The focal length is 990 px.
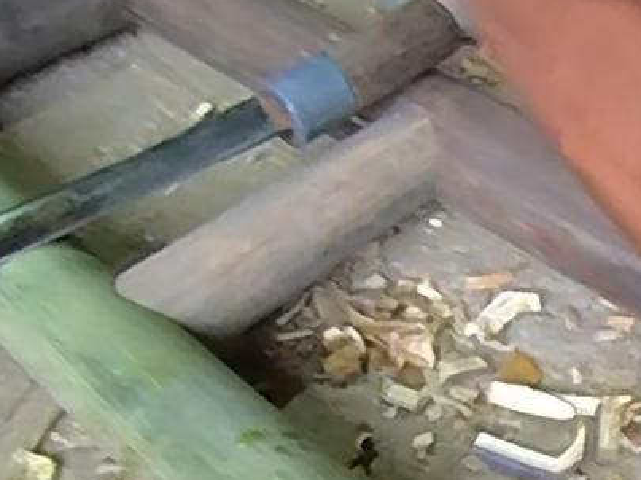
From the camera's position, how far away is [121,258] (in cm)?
56.4

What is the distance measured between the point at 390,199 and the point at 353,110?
4.9cm

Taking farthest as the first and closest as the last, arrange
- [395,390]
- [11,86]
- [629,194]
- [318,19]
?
[11,86], [318,19], [395,390], [629,194]

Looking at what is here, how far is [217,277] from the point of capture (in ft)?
1.501

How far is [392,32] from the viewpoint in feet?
1.677

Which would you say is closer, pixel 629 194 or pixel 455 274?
pixel 629 194

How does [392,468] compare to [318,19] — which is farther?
[318,19]

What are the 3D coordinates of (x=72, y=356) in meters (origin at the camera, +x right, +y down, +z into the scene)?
(-0.103, 0.049, 0.426)

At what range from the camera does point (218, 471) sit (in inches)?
14.72

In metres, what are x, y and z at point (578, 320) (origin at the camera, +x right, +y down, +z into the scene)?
(0.132, 0.041, 0.496)

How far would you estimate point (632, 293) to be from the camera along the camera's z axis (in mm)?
442

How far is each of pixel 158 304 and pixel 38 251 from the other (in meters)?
0.066

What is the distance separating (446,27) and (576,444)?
0.737ft

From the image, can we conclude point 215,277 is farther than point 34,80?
No

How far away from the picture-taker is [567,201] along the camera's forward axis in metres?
0.466

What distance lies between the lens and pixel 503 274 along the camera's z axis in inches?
20.54

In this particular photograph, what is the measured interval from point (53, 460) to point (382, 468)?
15.0 cm

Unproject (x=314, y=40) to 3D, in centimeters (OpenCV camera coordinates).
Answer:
(-0.3, -11.6, 58.4)

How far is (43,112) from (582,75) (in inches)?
18.73

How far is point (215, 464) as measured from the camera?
37.6cm

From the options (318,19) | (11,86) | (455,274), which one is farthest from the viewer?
(11,86)

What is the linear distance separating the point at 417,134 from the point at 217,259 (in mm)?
126

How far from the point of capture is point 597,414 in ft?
1.459
